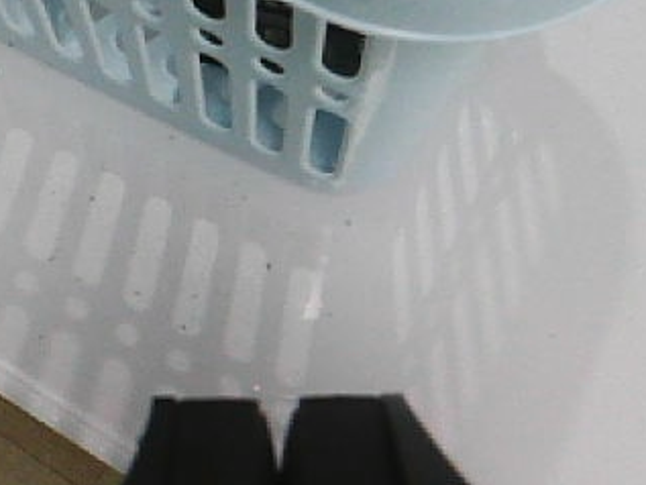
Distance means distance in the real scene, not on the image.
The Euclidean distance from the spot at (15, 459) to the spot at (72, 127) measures 31.4 in.
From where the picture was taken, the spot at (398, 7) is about 7.2 in away.
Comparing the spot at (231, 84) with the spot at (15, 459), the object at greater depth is the spot at (15, 459).
